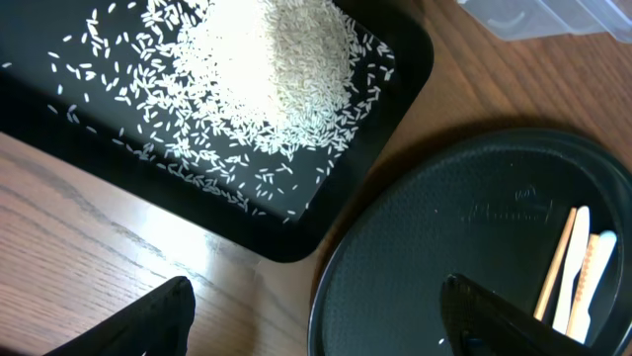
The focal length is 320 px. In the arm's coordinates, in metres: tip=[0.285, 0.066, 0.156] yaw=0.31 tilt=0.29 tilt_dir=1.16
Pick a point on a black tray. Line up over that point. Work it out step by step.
Black tray: pixel (38, 21)
Where the gripper would land: (276, 171)
Error right in the image ≈ -0.149 m
Error up in the image ≈ 0.101 m
Image right, in the arm's axes = (cos(yaw), sin(yaw)) = (cos(0.31), sin(0.31)) = (0.952, 0.305)
Image up, in the arm's axes = (-sin(yaw), cos(yaw)) = (-0.305, 0.952)
Move = error right * image right + error up * image up = -0.149 * (0.952, 0.305) + 0.101 * (-0.305, 0.952) = (-0.173, 0.051) m
Target = tip + move = (0.285, 0.066) + (-0.173, 0.051) = (0.112, 0.117) m
Distance to move = sqrt((-0.173)^2 + 0.051^2) = 0.180 m
Lined up before moving (within 0.02 m)? 0.180 >= 0.02, so no
